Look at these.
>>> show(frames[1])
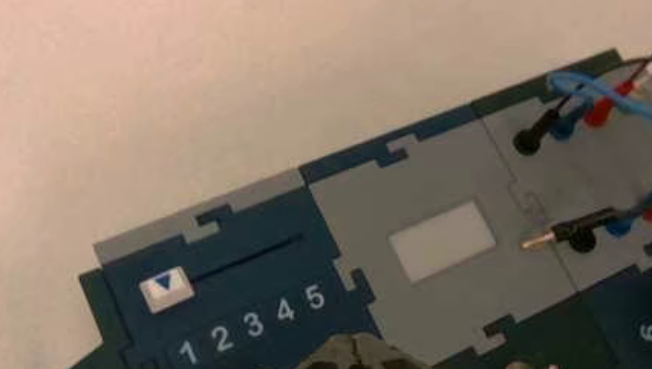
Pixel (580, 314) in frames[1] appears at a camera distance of 0.322 m.
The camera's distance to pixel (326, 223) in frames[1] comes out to 0.315 m.
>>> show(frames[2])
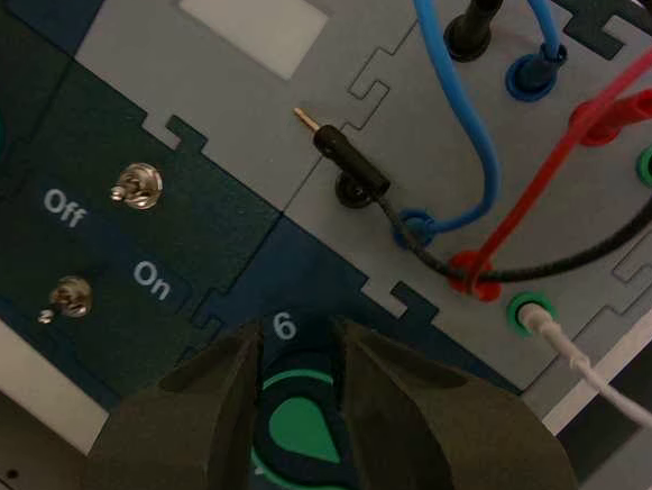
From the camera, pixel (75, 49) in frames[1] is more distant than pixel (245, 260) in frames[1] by 0.103 m.
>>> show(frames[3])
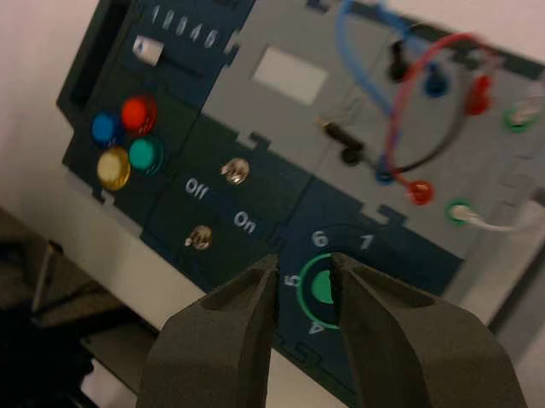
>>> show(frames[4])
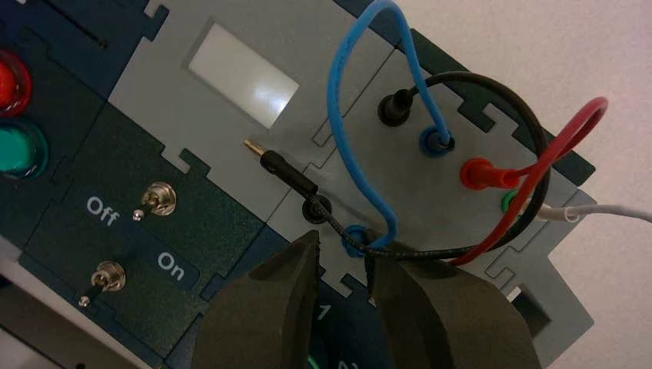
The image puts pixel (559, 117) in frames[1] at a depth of 0.357 m.
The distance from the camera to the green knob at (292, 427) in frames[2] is 0.155 m.
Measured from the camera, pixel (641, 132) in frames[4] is 0.207 m away.
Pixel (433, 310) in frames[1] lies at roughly 0.310 m from the camera.
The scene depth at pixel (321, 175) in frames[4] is 0.157 m.
